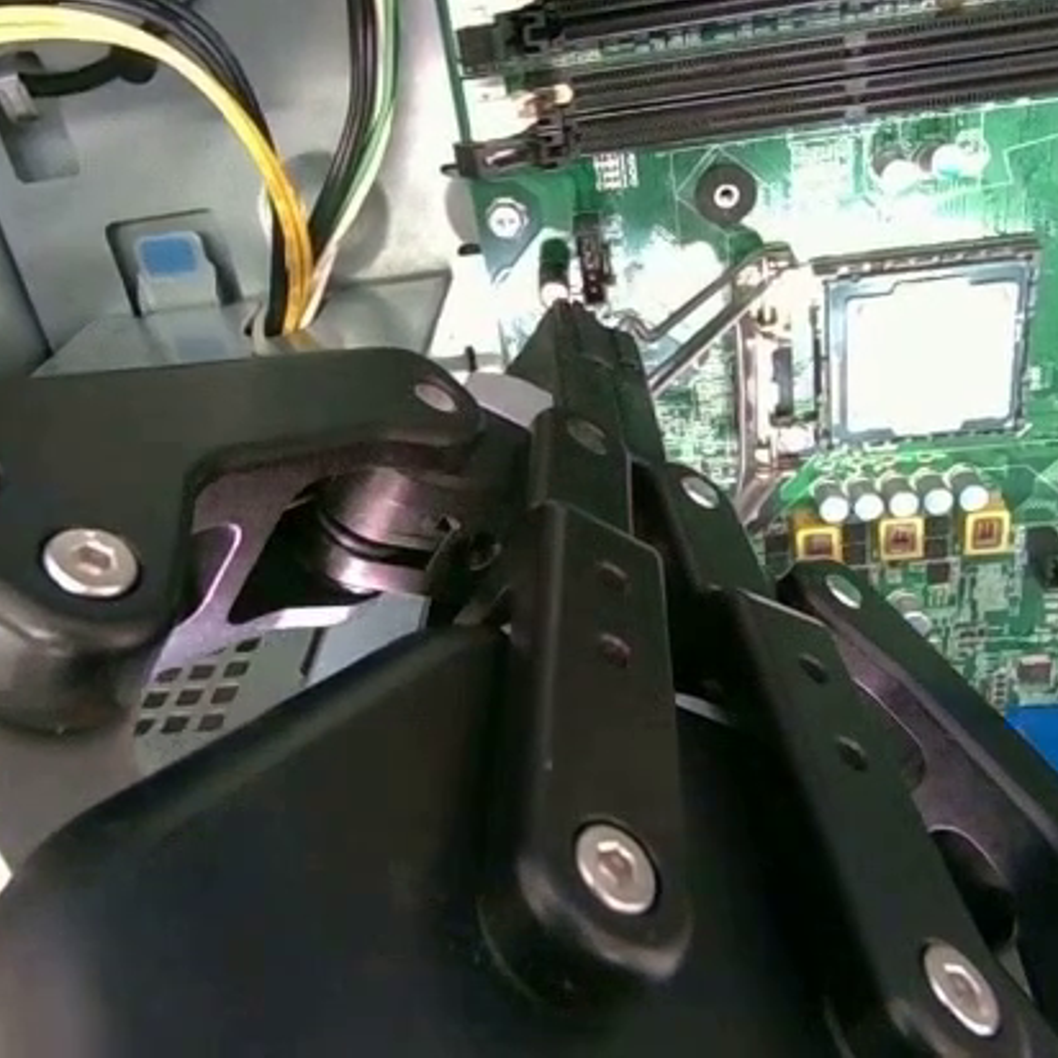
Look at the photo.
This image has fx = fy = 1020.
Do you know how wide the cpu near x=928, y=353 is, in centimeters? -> Looks like 3.9 cm.
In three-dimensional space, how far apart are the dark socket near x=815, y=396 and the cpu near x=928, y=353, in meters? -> My estimate is 0.024 m.
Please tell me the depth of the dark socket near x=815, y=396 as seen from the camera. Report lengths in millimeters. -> That's 217 mm.
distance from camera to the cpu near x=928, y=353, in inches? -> That's 8.1 in.
